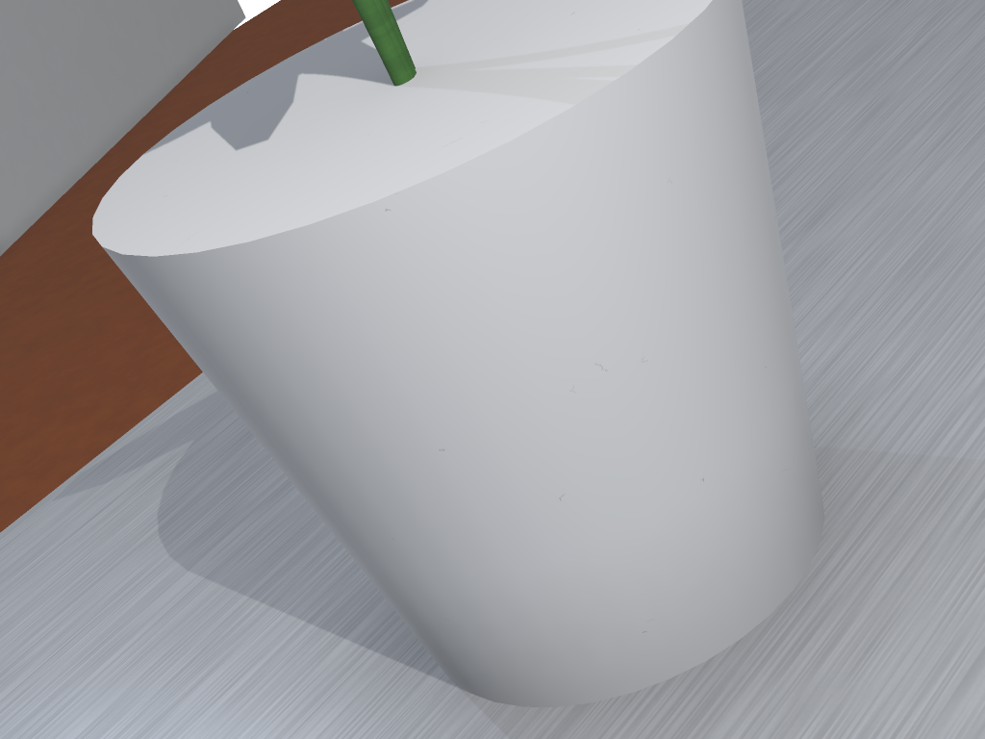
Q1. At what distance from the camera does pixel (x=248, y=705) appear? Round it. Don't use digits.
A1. Fifteen inches.

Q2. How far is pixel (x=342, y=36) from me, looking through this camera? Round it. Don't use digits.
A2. Fifteen inches.

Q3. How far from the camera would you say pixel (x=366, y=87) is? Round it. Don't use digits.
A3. Thirteen inches.

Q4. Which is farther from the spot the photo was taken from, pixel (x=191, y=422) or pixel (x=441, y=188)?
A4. Pixel (x=191, y=422).

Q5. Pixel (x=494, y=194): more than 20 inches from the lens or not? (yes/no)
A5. No.

